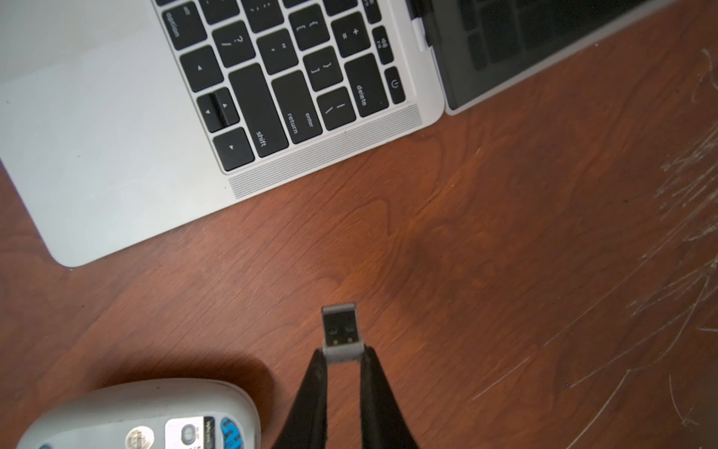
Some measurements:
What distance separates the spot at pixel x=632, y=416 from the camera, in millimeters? About 185 millimeters.
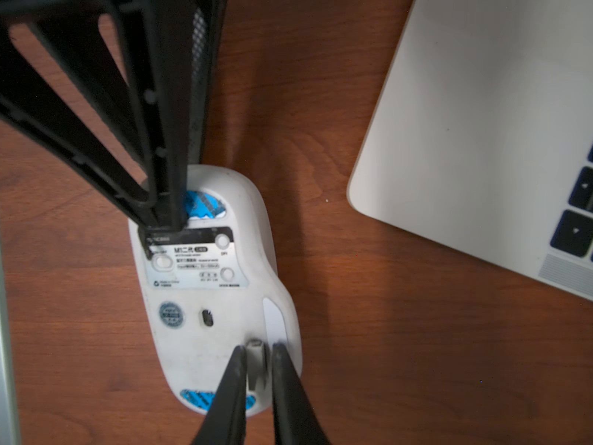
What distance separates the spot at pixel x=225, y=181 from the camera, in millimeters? About 87 millimeters.
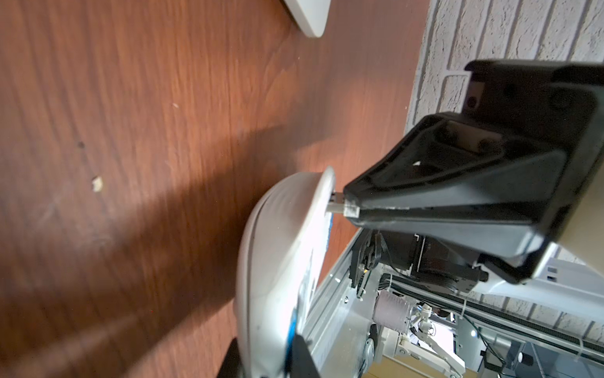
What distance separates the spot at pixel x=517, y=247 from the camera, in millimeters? About 144 millimeters.
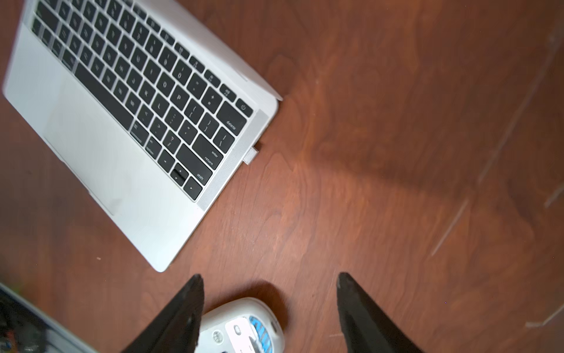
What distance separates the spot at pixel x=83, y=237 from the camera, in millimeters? About 265 millimeters.
